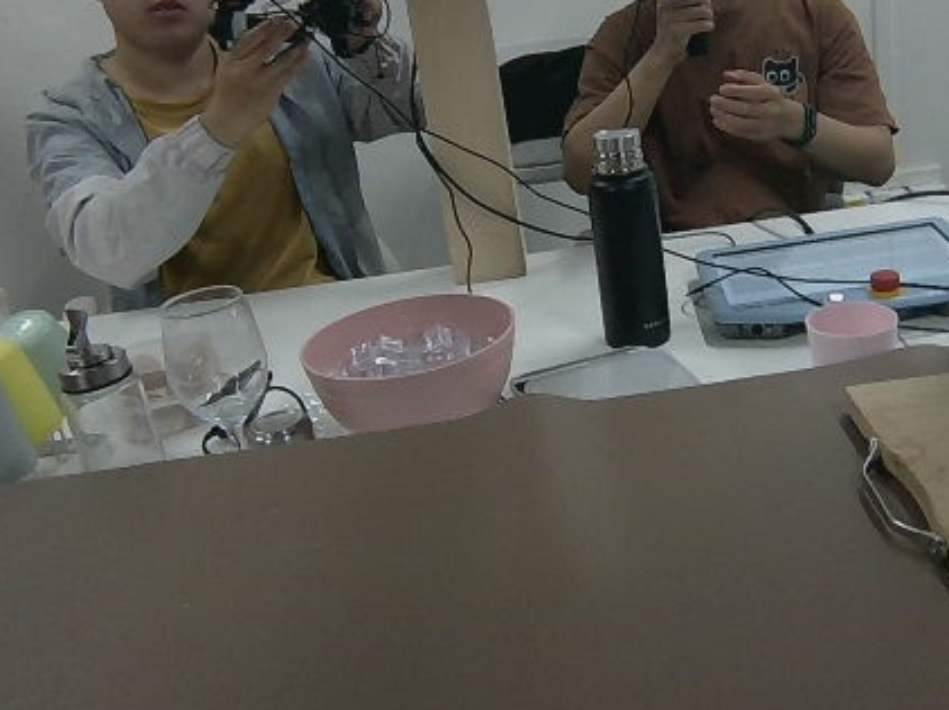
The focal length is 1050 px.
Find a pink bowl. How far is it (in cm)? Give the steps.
Pixel: (455, 389)
Endpoints: (309, 376), (511, 346)
Apparent span = √((511 - 309)² + (376 - 346)²) = 204 px
True span ≈ 17.3 cm
Distance from the camera = focal length · true span / apparent span = 1050 · 17.3 / 204 = 89.0 cm
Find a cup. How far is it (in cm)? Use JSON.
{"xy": [844, 331], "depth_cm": 90.9}
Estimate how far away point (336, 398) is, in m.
0.879
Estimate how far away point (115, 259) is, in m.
1.286
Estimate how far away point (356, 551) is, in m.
0.615
